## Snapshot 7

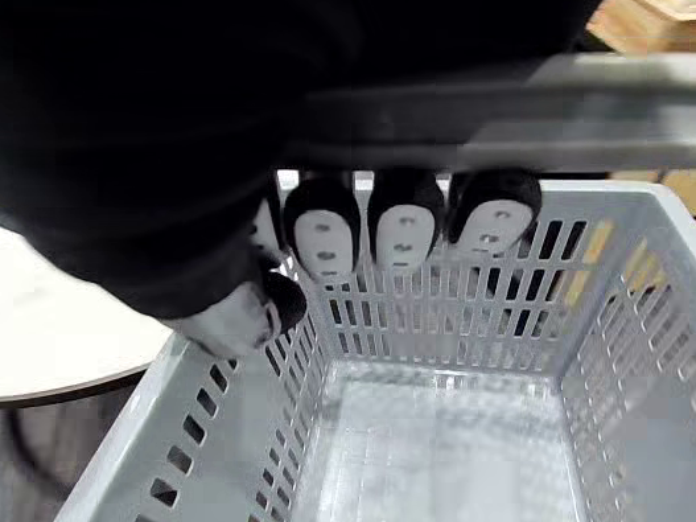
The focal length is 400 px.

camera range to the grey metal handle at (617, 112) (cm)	6.8
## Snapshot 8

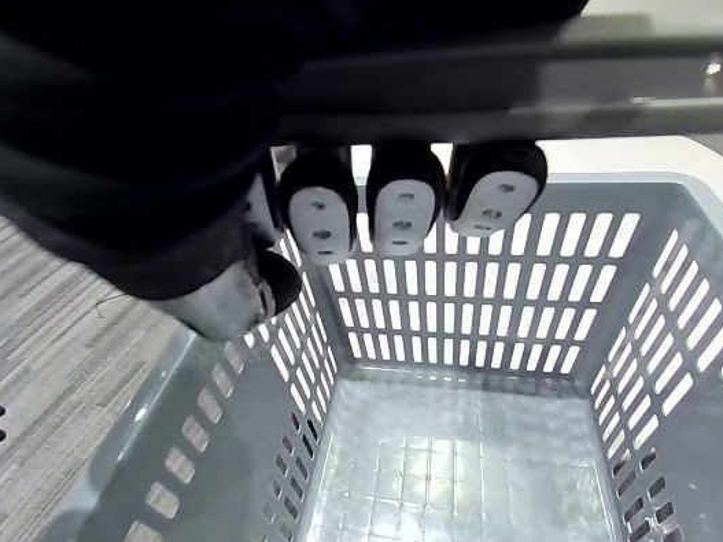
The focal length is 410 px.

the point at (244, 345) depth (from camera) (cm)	22.7
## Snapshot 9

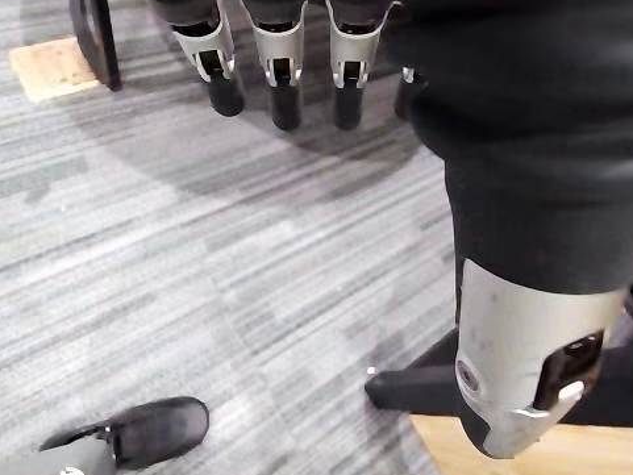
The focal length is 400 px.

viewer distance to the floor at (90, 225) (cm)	59.9
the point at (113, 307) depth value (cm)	57.2
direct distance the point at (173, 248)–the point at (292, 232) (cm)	19.1
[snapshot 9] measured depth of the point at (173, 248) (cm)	61.9
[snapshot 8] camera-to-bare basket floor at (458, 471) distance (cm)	32.1
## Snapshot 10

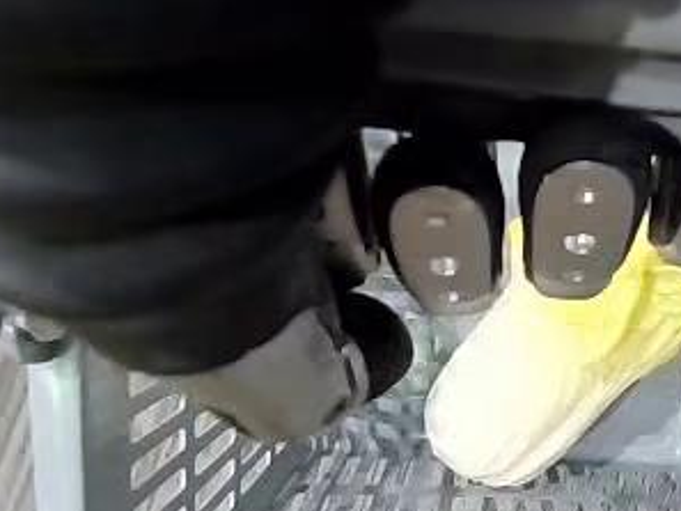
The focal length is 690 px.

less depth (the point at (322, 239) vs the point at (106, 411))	point at (322, 239)
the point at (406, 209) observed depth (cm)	8.5
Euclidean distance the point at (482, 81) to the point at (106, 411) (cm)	18.8
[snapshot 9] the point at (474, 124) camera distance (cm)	6.4
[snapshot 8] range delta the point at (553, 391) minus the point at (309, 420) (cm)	5.5
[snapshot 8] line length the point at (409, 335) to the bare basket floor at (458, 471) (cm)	10.7
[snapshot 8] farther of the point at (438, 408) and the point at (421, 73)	point at (438, 408)
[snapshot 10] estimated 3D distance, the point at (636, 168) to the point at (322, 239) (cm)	3.7
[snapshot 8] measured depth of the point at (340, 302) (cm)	32.3
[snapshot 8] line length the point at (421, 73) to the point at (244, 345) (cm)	19.1
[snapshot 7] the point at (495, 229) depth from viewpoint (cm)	8.2
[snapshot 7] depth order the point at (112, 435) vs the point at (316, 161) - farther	point at (112, 435)
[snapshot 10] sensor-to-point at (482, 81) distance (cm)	7.9
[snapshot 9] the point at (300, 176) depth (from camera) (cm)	72.1
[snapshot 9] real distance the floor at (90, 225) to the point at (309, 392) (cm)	40.8
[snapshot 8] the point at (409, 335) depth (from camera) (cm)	34.4
